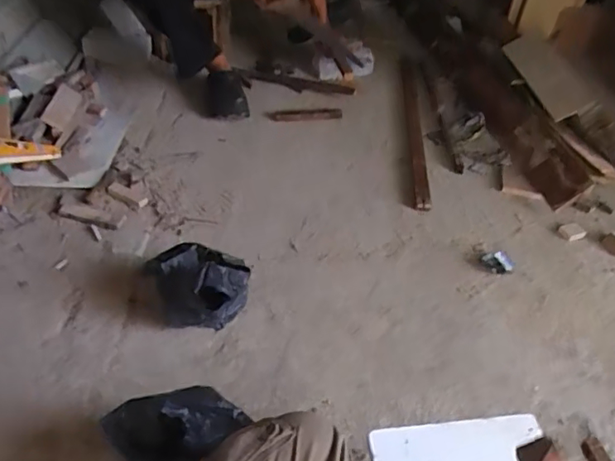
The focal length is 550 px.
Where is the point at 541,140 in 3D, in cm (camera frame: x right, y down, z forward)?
(67.6, -25.8, 156.1)

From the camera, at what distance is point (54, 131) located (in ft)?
4.717

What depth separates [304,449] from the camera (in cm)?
56.8

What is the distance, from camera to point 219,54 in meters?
1.721

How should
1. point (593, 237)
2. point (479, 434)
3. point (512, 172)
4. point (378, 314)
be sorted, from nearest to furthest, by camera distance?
1. point (479, 434)
2. point (378, 314)
3. point (593, 237)
4. point (512, 172)

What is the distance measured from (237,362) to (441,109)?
119.2 cm

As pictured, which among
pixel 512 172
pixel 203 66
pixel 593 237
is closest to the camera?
pixel 593 237

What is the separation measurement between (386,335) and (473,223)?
16.60 inches

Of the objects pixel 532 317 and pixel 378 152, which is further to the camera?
pixel 378 152

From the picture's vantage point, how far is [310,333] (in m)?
1.084

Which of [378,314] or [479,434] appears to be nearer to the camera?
[479,434]

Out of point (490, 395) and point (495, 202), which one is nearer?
point (490, 395)

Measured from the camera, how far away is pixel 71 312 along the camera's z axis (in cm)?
112.5

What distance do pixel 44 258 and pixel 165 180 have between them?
1.101 feet

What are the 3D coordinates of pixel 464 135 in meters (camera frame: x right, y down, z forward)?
(0.495, -0.295, 1.717)

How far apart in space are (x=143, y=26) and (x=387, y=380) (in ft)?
4.519

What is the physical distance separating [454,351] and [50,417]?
27.94 inches

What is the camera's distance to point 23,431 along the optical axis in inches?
35.41

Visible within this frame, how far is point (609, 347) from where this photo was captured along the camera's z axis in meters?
1.070

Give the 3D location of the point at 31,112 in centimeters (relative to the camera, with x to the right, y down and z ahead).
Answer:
(-72.2, -30.6, 154.3)

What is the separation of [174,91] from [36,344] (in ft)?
3.126

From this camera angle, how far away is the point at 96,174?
53.57 inches

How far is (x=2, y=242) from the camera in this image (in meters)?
1.207
